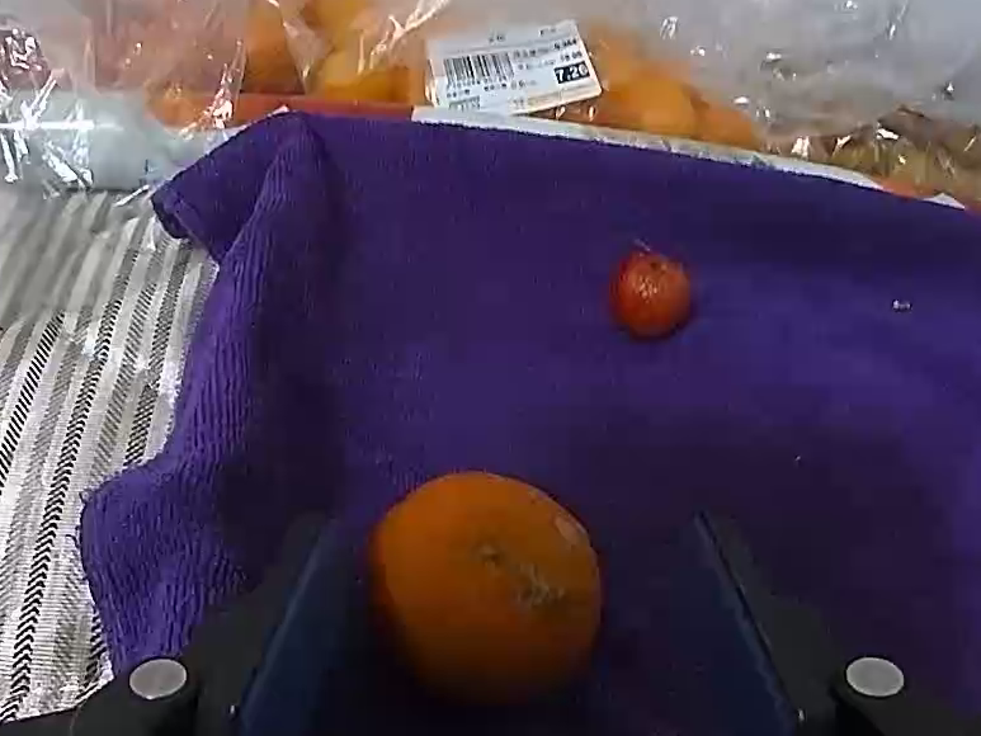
Which of the two, the small orange fruit at pixel (489, 595) or the small red fruit at pixel (651, 291), is physically smaller?
(A) the small red fruit (B) the small orange fruit
(A)
The small orange fruit at pixel (489, 595) is fixed in place. Closer to the camera or farther from it: which way does the purple towel at pixel (905, 395) have to go to reach it?
(A) closer (B) farther
(A)
What camera-frame translation would place the small red fruit at pixel (651, 291) exactly where the small orange fruit at pixel (489, 595) is (left/right, up/down, forward/back)?
(A) right by 0.039 m, up by 0.051 m, back by 0.087 m (B) right by 0.039 m, down by 0.051 m, back by 0.087 m (C) left by 0.039 m, down by 0.051 m, back by 0.087 m (D) left by 0.039 m, up by 0.051 m, back by 0.087 m
(C)
To place the purple towel at pixel (905, 395) at the small red fruit at pixel (651, 291), which direction across the image would it travel, left or right?
(A) right (B) left
(B)
Moving the small orange fruit at pixel (489, 595) toward the purple towel at pixel (905, 395): up or down, as seen in the picture?
(A) up (B) down
(A)
